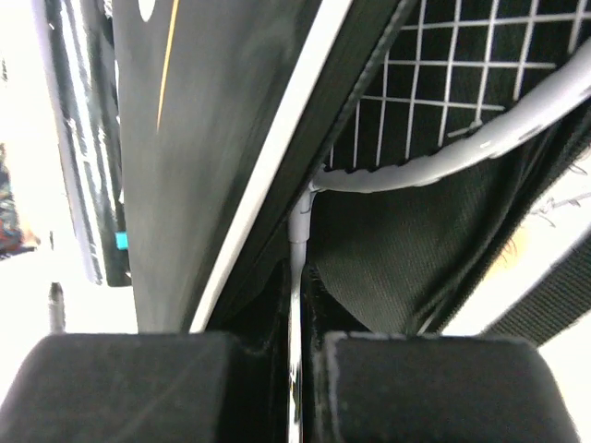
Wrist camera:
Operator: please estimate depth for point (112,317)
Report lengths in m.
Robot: 0.479m
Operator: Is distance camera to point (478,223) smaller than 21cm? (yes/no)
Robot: yes
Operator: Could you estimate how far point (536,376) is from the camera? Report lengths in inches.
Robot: 1.2in
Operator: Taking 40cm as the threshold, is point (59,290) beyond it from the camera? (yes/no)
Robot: yes
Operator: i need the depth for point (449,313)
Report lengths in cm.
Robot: 16.2cm
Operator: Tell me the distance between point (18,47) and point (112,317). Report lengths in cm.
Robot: 33.5cm
